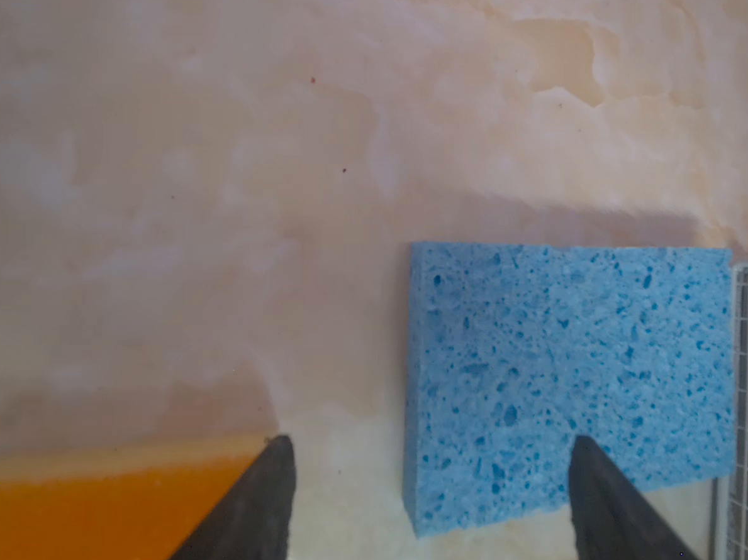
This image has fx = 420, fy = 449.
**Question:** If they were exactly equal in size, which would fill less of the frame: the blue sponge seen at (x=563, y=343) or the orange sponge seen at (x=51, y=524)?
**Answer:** The blue sponge

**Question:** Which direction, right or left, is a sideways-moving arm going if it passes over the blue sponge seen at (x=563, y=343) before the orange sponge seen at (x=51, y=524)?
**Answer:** Left

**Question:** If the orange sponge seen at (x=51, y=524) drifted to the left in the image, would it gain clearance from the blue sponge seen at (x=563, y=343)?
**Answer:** Yes

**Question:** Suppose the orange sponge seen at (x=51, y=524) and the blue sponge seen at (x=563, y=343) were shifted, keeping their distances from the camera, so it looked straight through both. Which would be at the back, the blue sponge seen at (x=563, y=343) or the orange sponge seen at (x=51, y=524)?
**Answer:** The blue sponge

